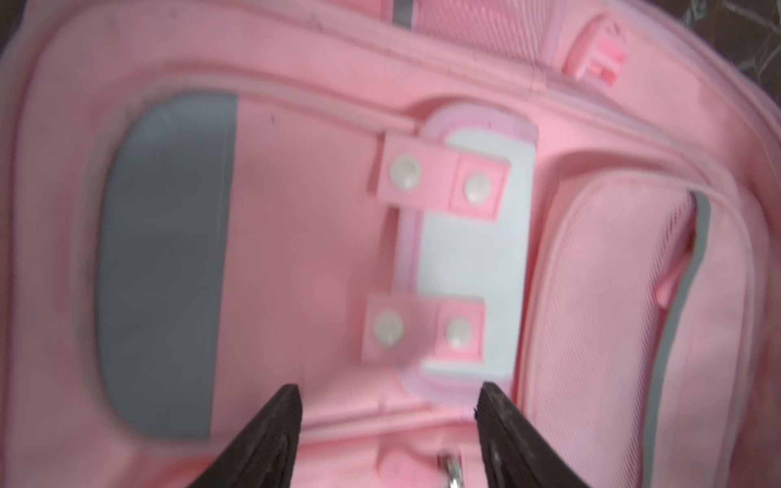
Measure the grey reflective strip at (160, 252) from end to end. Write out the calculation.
Actual size ~ 10.2 cm
Edge pixels: (145, 433), (174, 98)
Size in pixels = sqrt((174 - 145)**2 + (433 - 98)**2) = 336 px
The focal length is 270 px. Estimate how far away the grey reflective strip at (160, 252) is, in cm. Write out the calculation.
Distance from the camera = focal length * actual size / size in pixels = 270 * 10.2 / 336 = 8.2 cm
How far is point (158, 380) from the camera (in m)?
0.091
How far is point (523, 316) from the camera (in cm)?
12.6
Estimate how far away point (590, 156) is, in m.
0.130
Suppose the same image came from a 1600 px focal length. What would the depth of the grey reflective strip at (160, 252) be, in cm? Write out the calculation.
Distance from the camera = focal length * actual size / size in pixels = 1600 * 10.2 / 336 = 48.6 cm
